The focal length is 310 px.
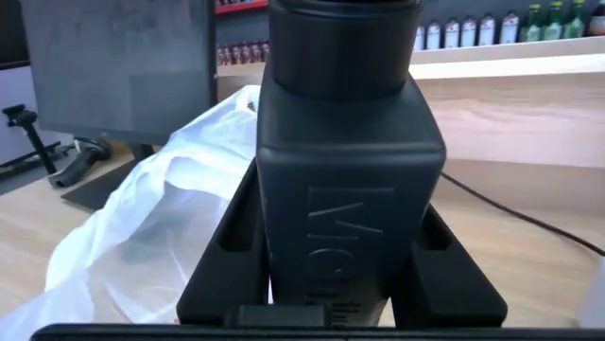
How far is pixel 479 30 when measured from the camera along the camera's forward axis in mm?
1550

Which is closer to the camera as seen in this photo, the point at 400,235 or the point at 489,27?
the point at 400,235

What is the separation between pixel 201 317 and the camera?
63 mm

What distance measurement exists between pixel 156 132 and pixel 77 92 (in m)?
0.215

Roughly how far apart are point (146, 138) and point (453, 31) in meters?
1.648

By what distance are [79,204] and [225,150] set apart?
398 mm

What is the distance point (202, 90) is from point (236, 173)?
130 mm

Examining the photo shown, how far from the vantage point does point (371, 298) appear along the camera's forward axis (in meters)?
0.088

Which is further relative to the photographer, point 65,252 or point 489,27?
point 489,27

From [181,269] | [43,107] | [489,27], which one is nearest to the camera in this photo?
[181,269]

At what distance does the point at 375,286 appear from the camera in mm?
83

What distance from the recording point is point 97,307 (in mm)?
294

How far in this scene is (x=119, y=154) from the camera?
28.56 inches

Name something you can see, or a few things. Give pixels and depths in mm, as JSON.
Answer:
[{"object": "bag", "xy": [155, 223], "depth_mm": 375}, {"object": "bottle", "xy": [345, 180], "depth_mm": 57}]

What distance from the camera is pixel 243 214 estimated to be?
0.091m

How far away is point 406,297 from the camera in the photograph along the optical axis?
0.079 m

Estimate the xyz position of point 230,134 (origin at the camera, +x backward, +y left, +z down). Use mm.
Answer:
(-306, 71, -36)

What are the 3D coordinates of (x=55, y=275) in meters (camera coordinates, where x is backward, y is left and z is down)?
(-0.265, 0.213, 0.089)
